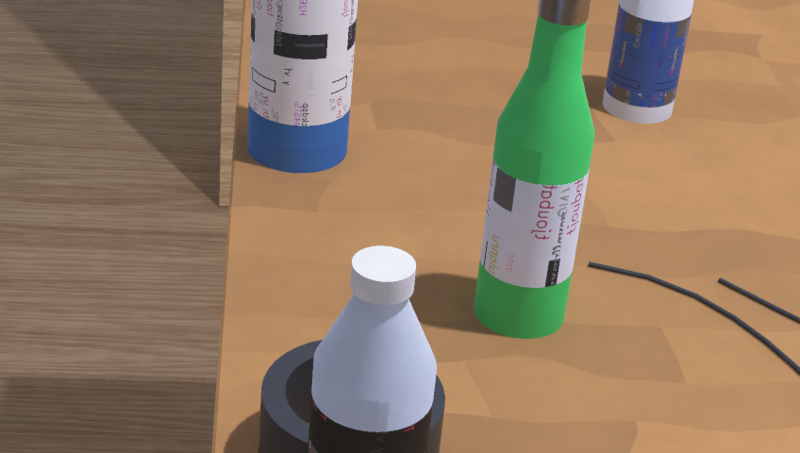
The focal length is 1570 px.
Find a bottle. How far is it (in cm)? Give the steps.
Pixel: (374, 364)
Endpoints: (316, 347), (433, 354)
Apparent span = √((433 − 316)² + (354 − 347)²) = 117 px
Physical span ≈ 5.6 cm
Depth = focal length × physical span / apparent span = 1570 × 5.6 / 117 = 75.1 cm
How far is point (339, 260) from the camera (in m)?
1.069
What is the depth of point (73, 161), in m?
2.585
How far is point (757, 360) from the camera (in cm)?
100.9
